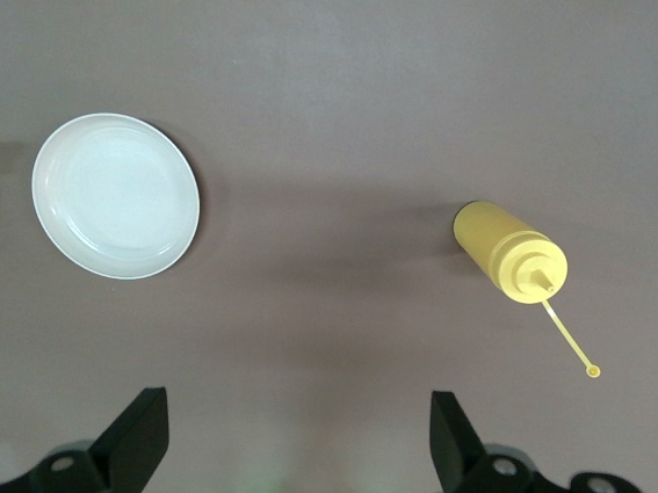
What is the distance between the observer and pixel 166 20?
493 millimetres

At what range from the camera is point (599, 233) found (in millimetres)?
550

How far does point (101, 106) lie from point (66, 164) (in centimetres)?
8.2

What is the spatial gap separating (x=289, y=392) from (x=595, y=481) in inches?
22.10

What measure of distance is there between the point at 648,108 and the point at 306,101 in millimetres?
393

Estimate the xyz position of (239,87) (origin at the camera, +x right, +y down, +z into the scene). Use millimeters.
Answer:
(-102, -182, 511)

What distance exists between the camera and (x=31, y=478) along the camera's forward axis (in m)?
0.10

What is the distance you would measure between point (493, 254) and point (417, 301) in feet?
0.61

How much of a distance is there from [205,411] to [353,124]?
1.449ft

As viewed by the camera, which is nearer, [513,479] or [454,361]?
[513,479]

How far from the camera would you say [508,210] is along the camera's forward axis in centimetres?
54.4

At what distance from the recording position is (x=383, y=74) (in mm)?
503

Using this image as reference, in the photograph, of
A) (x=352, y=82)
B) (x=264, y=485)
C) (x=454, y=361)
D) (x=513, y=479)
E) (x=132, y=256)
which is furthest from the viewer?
(x=264, y=485)

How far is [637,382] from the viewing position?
0.61m

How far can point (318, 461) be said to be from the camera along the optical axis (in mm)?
658

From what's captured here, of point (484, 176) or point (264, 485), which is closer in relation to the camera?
point (484, 176)

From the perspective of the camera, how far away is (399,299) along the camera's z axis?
582mm

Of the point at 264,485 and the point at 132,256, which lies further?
the point at 264,485

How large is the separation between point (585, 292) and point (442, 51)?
13.88 inches

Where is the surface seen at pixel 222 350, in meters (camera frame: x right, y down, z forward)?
(-0.144, 0.141, 0.609)

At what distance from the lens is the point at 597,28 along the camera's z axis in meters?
0.48

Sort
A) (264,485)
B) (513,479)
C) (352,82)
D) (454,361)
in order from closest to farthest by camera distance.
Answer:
(513,479) < (352,82) < (454,361) < (264,485)

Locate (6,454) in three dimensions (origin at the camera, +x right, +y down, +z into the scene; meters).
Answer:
(-0.475, 0.306, 0.665)
